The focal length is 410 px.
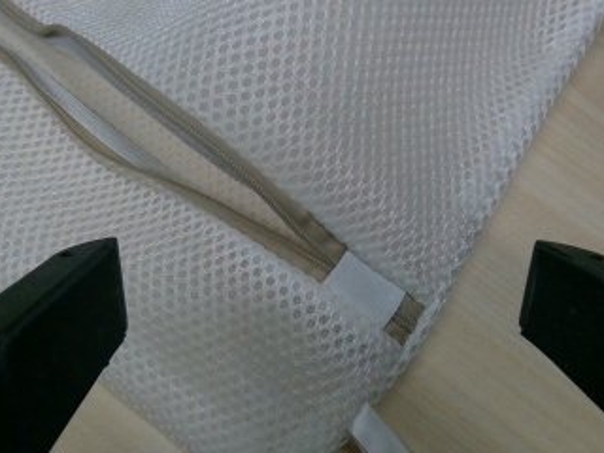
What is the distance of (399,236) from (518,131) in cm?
6.6

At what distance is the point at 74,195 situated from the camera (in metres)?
0.156

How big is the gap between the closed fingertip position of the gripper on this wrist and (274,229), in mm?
44

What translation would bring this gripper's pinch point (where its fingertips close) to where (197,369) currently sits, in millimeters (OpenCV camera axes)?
(-40, 42, 27)

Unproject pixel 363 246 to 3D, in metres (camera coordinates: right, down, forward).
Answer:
(0.022, 0.007, 0.150)

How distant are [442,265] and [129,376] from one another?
0.118 m

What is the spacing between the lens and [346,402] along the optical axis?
0.453ft

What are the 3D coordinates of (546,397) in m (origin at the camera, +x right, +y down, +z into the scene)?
(0.084, 0.059, 0.144)

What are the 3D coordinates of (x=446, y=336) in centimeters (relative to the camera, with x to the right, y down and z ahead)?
(5.2, 4.0, 14.9)

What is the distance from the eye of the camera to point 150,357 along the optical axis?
14.0cm

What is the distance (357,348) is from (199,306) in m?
0.055

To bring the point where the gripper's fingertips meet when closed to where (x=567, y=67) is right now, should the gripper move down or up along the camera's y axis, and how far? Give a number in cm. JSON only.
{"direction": "up", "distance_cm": 7.2}

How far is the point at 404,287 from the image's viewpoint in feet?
0.493

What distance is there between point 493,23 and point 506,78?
0.025 meters

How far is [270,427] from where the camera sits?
0.136 metres

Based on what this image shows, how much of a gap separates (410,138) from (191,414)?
12.7 centimetres

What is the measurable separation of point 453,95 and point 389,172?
46mm

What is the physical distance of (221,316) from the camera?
13.8 centimetres

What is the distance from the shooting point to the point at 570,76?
17.4 centimetres

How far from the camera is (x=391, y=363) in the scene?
0.141 meters

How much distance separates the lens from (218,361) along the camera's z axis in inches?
5.47

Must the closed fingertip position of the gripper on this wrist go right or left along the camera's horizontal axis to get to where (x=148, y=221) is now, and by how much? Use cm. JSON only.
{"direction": "left", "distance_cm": 6.2}
